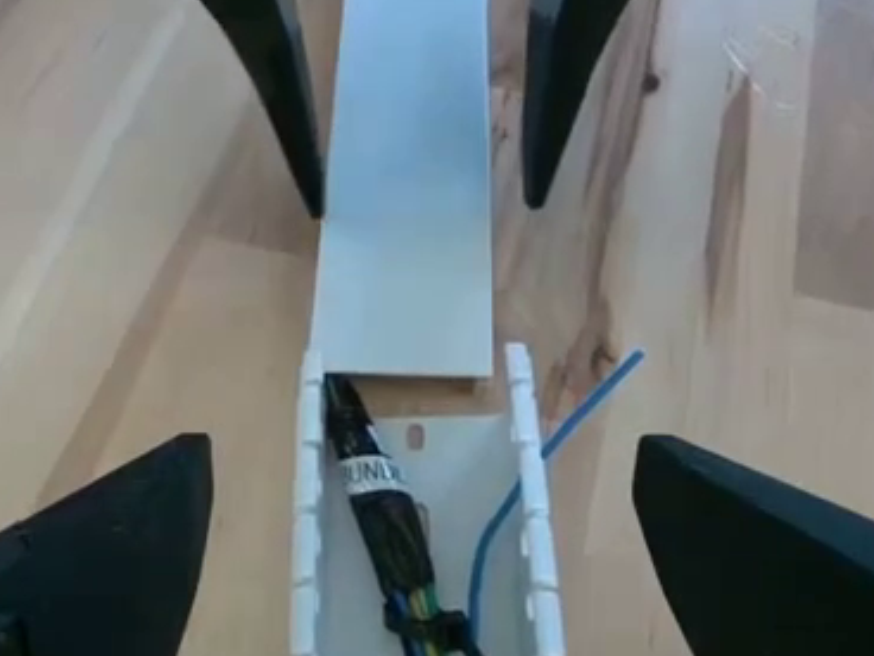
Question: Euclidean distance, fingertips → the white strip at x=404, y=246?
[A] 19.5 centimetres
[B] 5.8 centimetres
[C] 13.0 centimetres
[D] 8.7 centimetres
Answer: [C]

